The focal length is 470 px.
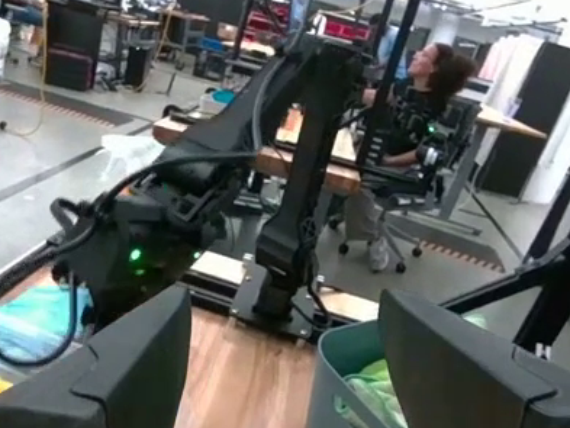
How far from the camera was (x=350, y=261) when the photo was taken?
2.957 meters

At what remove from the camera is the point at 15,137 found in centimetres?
360.3

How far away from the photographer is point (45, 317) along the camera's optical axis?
536mm

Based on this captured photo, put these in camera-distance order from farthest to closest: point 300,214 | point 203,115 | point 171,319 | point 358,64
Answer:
point 203,115 > point 300,214 > point 358,64 > point 171,319

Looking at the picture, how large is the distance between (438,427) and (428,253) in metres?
3.464

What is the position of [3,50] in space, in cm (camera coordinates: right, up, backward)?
(-289.5, 169.1, -463.9)

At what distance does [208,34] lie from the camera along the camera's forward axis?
5.363m

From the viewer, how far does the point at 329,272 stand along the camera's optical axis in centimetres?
276.0

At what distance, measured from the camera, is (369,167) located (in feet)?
6.063

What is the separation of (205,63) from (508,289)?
5339 millimetres

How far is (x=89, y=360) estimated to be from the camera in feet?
0.217

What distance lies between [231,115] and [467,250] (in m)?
3.497

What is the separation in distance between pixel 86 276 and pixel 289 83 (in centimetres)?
27.4

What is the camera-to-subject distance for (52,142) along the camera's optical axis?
12.148 feet

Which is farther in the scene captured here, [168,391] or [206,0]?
[206,0]

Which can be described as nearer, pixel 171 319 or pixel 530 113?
pixel 171 319

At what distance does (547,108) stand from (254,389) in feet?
14.356

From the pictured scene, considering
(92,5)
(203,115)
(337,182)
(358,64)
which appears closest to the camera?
(358,64)

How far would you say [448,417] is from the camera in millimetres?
79

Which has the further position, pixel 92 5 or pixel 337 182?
pixel 92 5

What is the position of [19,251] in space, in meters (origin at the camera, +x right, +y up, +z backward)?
(-1.317, -0.186, -2.221)

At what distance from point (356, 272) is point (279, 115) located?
96.28 inches

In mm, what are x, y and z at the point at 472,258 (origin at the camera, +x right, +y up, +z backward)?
(1348, -328, -3501)
